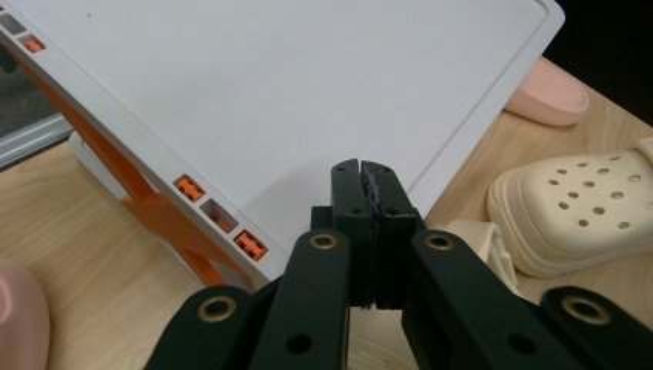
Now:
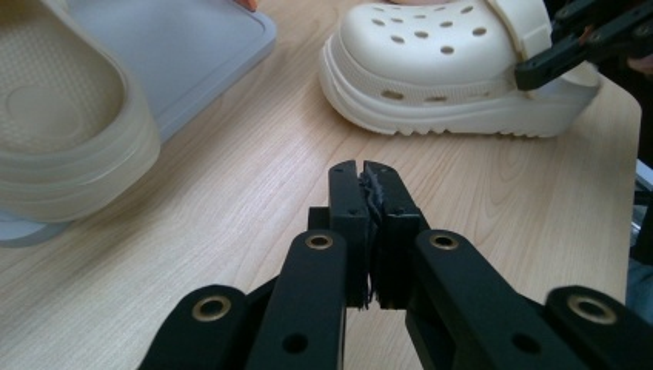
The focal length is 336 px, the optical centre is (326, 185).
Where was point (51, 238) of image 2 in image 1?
hidden
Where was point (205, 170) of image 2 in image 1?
hidden
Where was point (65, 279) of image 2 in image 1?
out of view
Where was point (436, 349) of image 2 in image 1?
on the gripper
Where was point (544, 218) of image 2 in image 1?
out of view
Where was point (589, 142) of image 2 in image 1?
out of view
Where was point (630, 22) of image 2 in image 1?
out of view
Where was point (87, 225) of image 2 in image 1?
hidden
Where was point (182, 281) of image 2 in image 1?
out of view
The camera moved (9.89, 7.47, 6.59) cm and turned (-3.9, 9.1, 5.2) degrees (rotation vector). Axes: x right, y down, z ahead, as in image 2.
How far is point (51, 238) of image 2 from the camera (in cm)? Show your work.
Same point in image 1: hidden, so can't triangulate
Estimated depth: about 17.7 cm
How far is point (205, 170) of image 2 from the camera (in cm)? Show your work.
Same point in image 1: hidden, so can't triangulate
Estimated depth: about 22.0 cm
